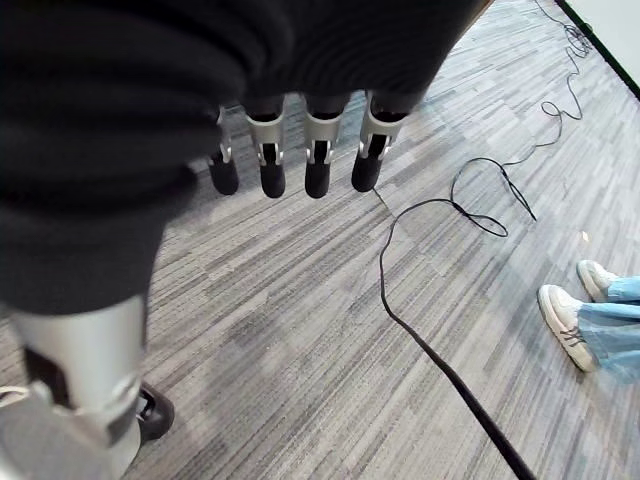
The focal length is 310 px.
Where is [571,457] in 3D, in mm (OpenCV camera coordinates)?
(625, 486, 756)

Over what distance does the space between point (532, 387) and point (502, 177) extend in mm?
700

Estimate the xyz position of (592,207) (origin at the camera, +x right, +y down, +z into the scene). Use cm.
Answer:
(115.2, -20.6, 130.0)

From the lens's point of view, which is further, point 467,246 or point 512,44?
point 512,44

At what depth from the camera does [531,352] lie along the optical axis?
838 millimetres

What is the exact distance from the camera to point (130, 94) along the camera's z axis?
0.052 meters

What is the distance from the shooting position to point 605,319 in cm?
83.4

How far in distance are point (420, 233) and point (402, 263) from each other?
12.5 cm

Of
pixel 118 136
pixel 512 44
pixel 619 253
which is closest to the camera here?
pixel 118 136

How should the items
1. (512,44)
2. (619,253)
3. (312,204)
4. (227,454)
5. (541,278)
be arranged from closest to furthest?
(227,454)
(312,204)
(541,278)
(619,253)
(512,44)

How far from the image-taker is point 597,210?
1304 mm

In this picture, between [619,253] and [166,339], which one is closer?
[166,339]

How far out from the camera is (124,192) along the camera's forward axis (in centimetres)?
6.0

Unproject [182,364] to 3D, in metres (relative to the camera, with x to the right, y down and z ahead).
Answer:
(-0.208, 0.170, 0.499)

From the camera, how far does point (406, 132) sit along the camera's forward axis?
3.287 ft

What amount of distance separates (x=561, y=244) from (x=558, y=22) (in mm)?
2267

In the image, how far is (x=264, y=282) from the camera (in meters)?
0.610

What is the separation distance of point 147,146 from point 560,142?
186.1cm

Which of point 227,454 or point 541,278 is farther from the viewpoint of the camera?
point 541,278

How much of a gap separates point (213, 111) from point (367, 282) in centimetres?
67.1

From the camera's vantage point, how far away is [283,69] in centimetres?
7.3

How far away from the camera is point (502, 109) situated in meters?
1.330
